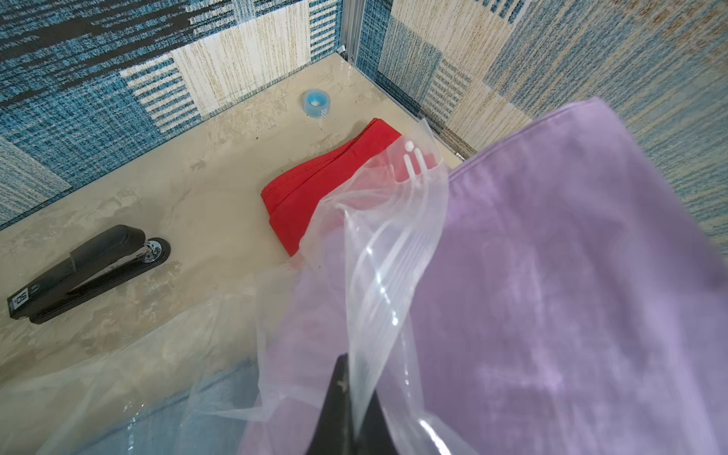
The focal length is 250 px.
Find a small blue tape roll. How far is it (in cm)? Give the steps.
Location: (317, 101)
Endpoints: (316, 89), (316, 117)
Size in pixels = 117 − 89 = 28 px
Actual size ≈ 5.7 cm
Distance from the camera = focal length × actual size / size in pixels = 250 × 5.7 / 28 = 50.9 cm
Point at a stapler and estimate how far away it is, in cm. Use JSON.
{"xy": [117, 254], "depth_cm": 29.6}
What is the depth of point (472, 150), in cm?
52.7
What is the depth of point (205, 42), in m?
0.389
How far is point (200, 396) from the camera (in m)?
0.279
